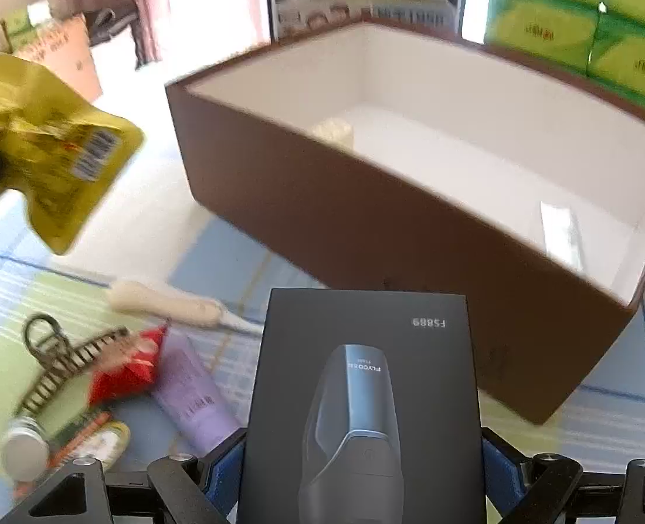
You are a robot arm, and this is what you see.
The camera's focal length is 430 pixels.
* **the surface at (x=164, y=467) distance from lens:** 3.3 inches
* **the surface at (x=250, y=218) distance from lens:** 13.1 inches
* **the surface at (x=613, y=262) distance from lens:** 12.3 inches
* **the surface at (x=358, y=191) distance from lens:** 8.8 inches
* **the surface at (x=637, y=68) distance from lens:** 14.4 inches
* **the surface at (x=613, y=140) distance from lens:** 12.3 inches
